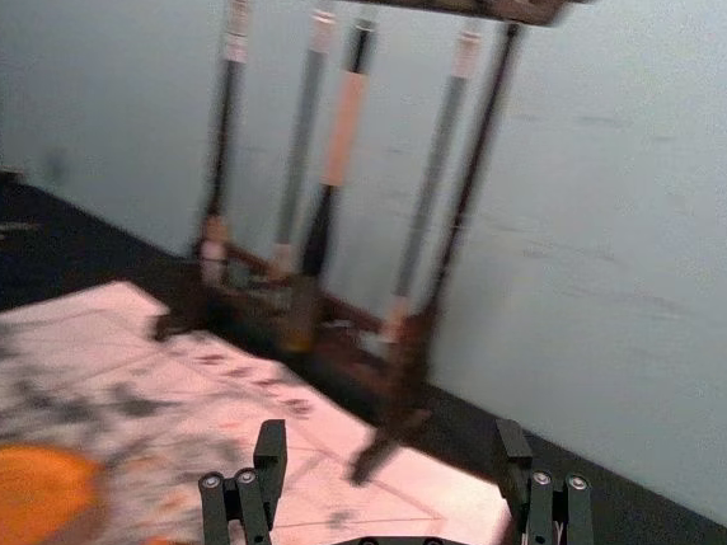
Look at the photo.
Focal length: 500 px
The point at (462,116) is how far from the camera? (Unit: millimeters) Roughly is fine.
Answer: around 453 mm
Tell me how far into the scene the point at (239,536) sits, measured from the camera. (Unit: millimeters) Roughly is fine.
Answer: around 306 mm
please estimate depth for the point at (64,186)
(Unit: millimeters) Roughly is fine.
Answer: around 803 mm
